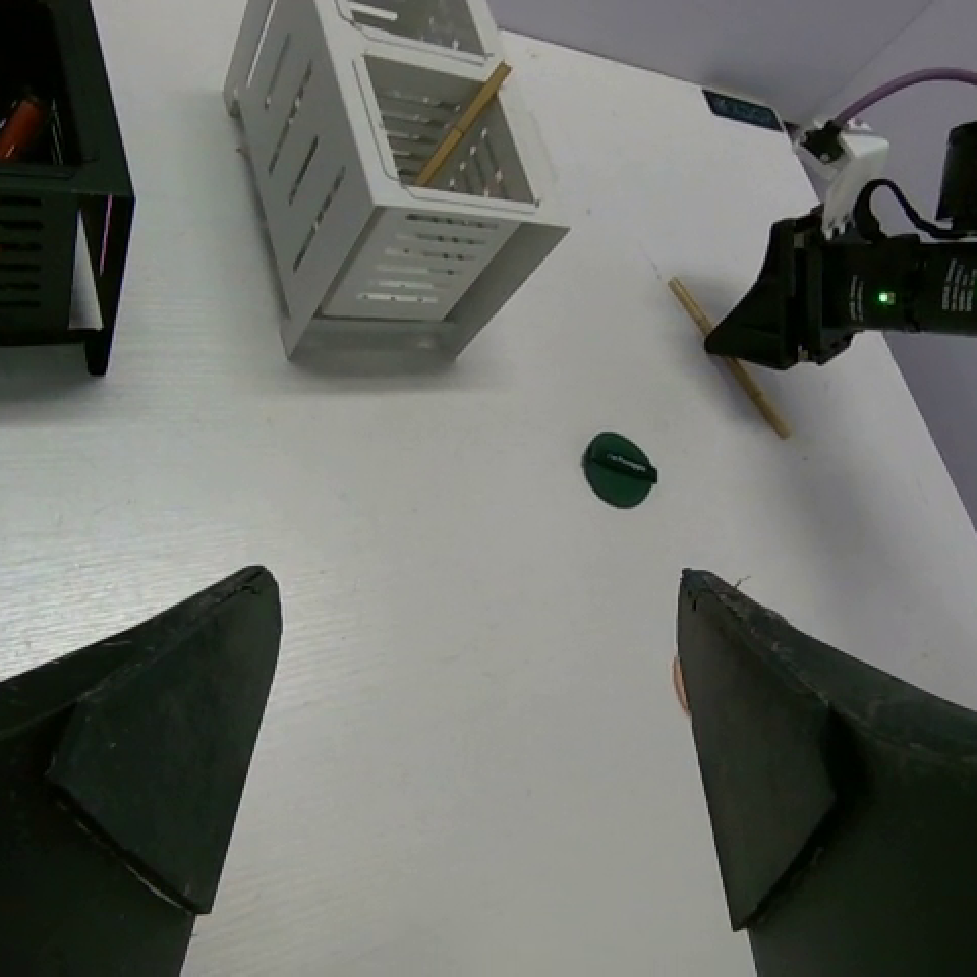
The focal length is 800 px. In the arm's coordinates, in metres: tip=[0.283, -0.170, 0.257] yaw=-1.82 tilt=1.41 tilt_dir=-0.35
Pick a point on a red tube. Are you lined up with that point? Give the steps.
Red tube: at (11, 127)
Spot straight below the gripper: (202, 772)
Gap right in the image: about -0.129 m
Gap up in the image: about 0.211 m
Image right, in the arm's axes = (cos(yaw), sin(yaw)) = (cos(-1.82), sin(-1.82)) = (-0.247, -0.969)
Image up, in the arm's axes = (-sin(yaw), cos(yaw)) = (0.969, -0.247)
Move = gap right * image right + gap up * image up = -0.129 * (-0.247, -0.969) + 0.211 * (0.969, -0.247) = (0.236, 0.073) m
New position = tip + move = (0.283, -0.170) + (0.236, 0.073) = (0.519, -0.097) m
Distance to move = sqrt(0.236^2 + 0.073^2) = 0.247 m
Lined up (within 0.02 m)? 0.247 >= 0.02, so no
